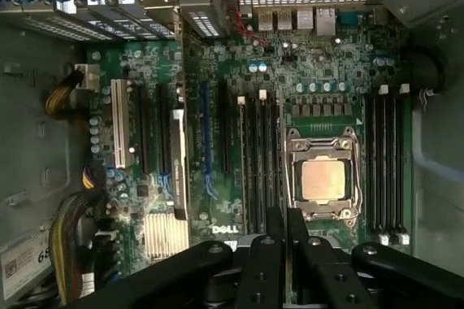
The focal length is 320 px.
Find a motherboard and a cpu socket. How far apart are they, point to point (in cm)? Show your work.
Motherboard: at (214, 132), depth ≈ 32.1 cm
Cpu socket: at (323, 168), depth ≈ 31.6 cm
Offset across the image ≈ 11.5 cm
Depth offset = 32.1 − 31.6 = 0.5 cm
Total distance = √(offset across the image² + depth offset²) = √(11.5² + 0.5²) = 11.5 cm
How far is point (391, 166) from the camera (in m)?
0.319
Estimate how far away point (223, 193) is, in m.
0.325
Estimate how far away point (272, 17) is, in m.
0.305
